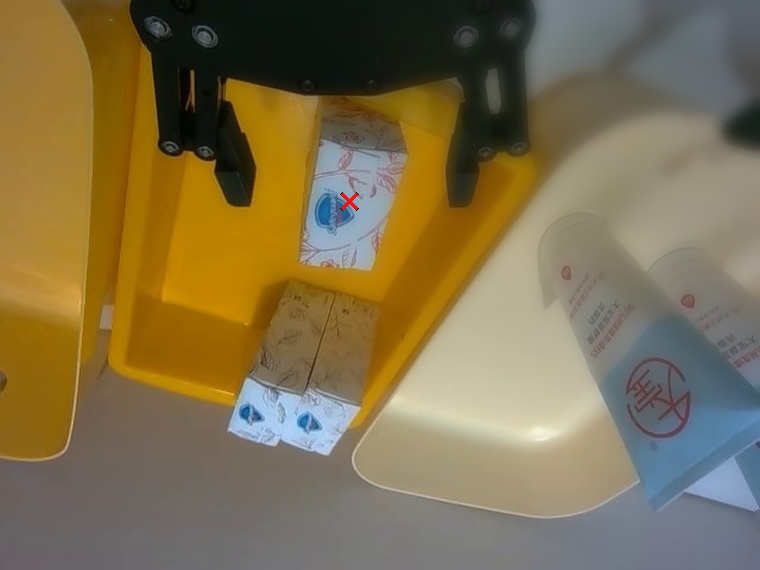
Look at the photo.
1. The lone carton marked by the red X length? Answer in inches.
The physical length of the lone carton marked by the red X comes to roughly 2.7 inches.
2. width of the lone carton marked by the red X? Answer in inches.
The real-world width of the lone carton marked by the red X is close to 1.4 inches.
